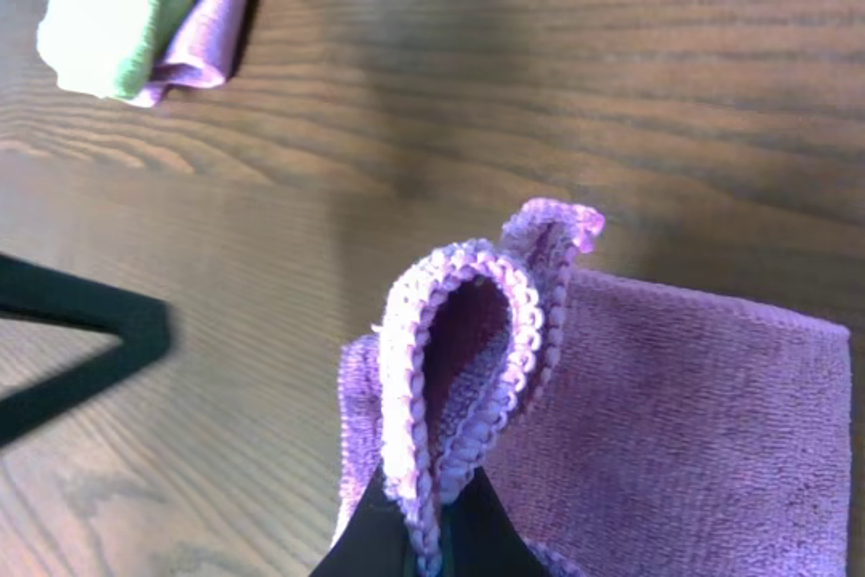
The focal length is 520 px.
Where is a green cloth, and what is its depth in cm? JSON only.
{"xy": [103, 37], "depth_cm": 30.3}
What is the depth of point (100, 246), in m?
0.366
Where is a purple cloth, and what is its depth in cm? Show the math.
Pixel: (196, 63)
Endpoints: (172, 42), (226, 78)
Apparent size = √((226 − 172)² + (78 − 42)²) = 65 px
Physical size ≈ 3.7 cm
Depth = focal length × physical size / apparent size = 520 × 3.7 / 65 = 29.6 cm
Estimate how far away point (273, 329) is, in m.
0.258
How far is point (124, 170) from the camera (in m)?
0.366
